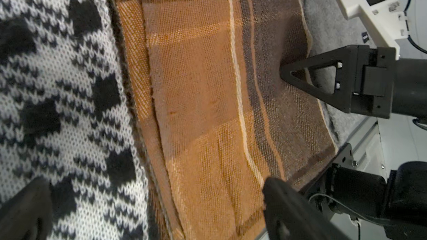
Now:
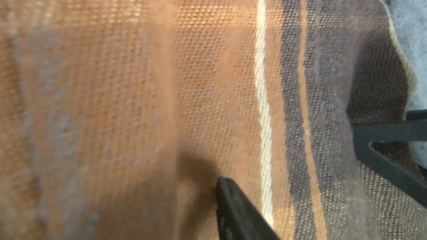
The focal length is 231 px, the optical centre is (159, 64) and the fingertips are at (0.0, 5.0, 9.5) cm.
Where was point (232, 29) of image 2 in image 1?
[219, 33]
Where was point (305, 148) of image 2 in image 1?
[255, 84]
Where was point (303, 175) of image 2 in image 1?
[256, 96]
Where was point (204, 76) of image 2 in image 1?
[210, 55]
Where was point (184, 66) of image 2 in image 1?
[203, 52]
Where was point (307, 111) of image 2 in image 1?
[255, 66]
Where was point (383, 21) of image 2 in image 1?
[298, 10]
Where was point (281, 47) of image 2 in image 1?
[242, 36]
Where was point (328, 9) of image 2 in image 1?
[265, 11]
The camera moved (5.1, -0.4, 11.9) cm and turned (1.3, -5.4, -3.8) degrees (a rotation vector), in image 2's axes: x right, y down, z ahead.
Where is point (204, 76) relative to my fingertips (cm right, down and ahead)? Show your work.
In image 1: (210, 55)
Lens distortion: small
Corrected for the turn = (210, 55) rotated by (-1.3, 5.4, 3.8) degrees = (234, 64)
Disparity in x = 234 - 204 = 30 px
Pixels from centre = 234 - 159 = 75 px
Depth = (focal length · move right - pixels from centre · move ahead) / disparity = (231 · 5.1 - 75 · 11.9) / 30 = (1178.1 - 892.5) / 30 = 285.6 / 30 = 9.5 cm
Right of the camera = (x - centre x) · depth / focal length = (204 - 159) · 9.5 / 231 = 1.9 cm
Down from the camera = (y - centre y) · depth / focal length = (76 - 64) · 9.5 / 231 = 0.5 cm
From the fingertips = (right, down, depth) - fingertips = (1.9, 0.5, 9.5) - (0.0, 5.0, 9.5) = (1.9, -4.5, 0.0) cm
Between the fingers? no
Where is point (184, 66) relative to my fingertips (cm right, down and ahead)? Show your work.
In image 1: (203, 52)
Lens distortion: small
Corrected for the turn = (203, 52) rotated by (-1.3, 5.4, 3.8) degrees = (227, 61)
Disparity in x = 227 - 184 = 43 px
Pixels from centre = 227 - 159 = 68 px
Depth = (focal length · move right - pixels from centre · move ahead) / disparity = (231 · 5.1 - 68 · 11.9) / 43 = (1178.1 - 809.2) / 43 = 368.9 / 43 = 8.6 cm
Right of the camera = (x - centre x) · depth / focal length = (184 - 159) · 8.6 / 231 = 0.9 cm
Down from the camera = (y - centre y) · depth / focal length = (66 - 64) · 8.6 / 231 = 0.1 cm
From the fingertips = (right, down, depth) - fingertips = (0.9, 0.1, 8.6) - (0.0, 5.0, 9.5) = (0.9, -4.9, -0.9) cm
Between the fingers? no
